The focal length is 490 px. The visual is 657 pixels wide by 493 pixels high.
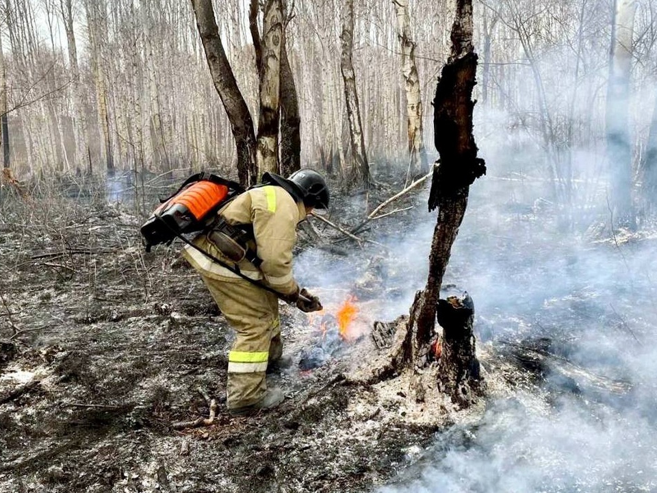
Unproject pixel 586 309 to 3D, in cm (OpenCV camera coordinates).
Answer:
(253, 61, 484)

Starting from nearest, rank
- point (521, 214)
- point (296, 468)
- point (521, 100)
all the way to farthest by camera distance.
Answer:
point (296, 468) → point (521, 214) → point (521, 100)

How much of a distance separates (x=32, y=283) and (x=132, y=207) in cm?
498

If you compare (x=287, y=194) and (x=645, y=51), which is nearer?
(x=287, y=194)

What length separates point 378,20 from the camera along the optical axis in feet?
66.2

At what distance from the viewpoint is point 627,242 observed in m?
6.93

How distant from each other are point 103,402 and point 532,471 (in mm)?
2795

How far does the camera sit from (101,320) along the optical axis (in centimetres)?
503

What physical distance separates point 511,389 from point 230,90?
485 cm

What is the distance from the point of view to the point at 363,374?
141 inches

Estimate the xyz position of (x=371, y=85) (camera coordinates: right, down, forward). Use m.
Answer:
(1.91, -7.22, 21.96)

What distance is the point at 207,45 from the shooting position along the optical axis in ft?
20.0

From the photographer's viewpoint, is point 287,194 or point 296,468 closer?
point 296,468

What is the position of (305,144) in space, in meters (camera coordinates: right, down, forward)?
(-1.22, -5.35, 25.64)

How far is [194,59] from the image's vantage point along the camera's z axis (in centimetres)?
2483

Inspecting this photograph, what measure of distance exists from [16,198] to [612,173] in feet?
34.2

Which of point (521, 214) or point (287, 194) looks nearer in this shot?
point (287, 194)

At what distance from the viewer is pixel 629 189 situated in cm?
723

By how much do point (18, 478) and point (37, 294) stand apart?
386 centimetres

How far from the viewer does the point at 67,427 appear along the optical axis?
3.08m

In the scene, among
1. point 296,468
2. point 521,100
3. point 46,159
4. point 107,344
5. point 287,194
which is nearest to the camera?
point 296,468

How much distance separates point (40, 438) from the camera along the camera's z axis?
296 centimetres

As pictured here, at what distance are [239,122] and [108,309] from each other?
2.80 meters
